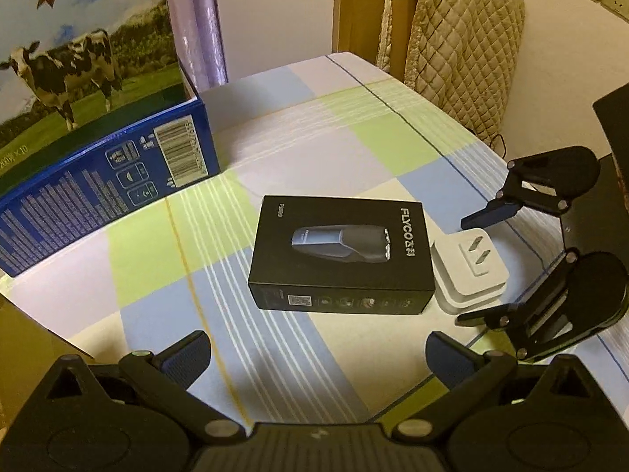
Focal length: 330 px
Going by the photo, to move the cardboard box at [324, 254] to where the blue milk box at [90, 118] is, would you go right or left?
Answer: Left
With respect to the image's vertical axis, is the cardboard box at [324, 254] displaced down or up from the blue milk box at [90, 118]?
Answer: Down
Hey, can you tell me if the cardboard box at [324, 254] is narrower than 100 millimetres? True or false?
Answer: True
